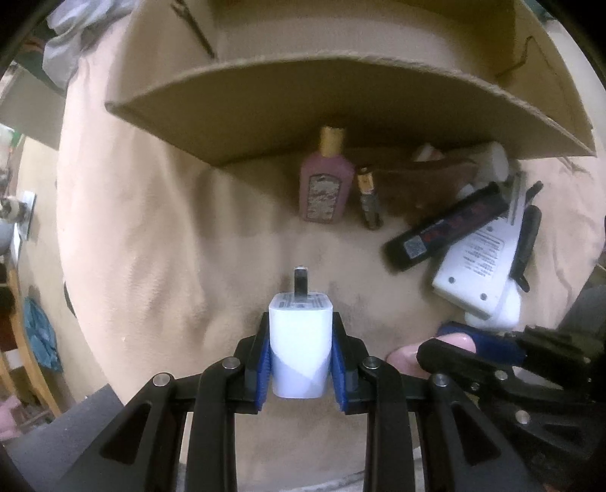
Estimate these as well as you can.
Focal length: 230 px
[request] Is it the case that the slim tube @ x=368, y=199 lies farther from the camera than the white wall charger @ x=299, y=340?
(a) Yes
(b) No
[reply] (a)
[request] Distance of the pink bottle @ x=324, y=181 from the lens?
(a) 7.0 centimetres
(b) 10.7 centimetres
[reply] (b)
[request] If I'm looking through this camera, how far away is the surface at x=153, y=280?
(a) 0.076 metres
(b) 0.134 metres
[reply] (b)
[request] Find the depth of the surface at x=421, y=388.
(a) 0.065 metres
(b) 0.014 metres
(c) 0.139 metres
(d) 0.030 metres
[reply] (a)
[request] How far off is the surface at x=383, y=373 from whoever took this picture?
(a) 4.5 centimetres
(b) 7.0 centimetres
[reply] (b)
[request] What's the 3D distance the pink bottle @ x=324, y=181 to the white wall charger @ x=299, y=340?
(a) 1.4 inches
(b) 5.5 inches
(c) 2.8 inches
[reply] (c)
